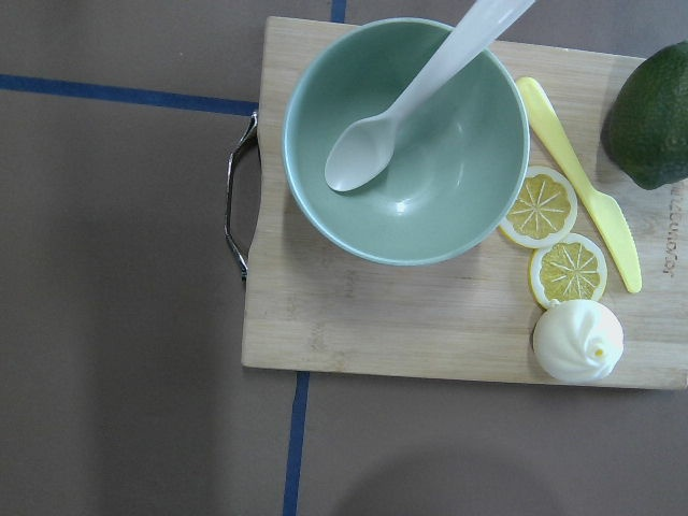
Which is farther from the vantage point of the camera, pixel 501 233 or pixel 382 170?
pixel 501 233

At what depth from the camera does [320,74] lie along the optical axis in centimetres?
28.2

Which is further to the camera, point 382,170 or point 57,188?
point 57,188

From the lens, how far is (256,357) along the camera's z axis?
1.128 feet

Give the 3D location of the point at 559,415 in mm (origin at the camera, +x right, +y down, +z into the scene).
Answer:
(159, 118, 369)

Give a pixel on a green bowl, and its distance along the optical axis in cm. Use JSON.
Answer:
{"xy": [431, 203], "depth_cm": 32.2}

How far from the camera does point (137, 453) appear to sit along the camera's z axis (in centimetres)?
34.8

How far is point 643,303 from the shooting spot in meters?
0.369

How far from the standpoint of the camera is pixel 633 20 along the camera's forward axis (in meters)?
0.365

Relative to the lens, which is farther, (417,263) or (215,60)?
(215,60)

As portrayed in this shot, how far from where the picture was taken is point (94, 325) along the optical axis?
0.343 meters

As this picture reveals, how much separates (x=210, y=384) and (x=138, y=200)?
137mm

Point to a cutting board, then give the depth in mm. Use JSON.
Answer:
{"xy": [354, 323], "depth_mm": 349}

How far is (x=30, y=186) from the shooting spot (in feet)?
1.105

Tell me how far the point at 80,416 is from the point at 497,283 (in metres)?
0.307

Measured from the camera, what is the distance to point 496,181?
29.6cm

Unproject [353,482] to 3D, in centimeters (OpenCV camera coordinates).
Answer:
(0.6, 16.4, 36.0)

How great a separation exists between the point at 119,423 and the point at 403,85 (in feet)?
0.980

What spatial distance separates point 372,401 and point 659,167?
0.249m
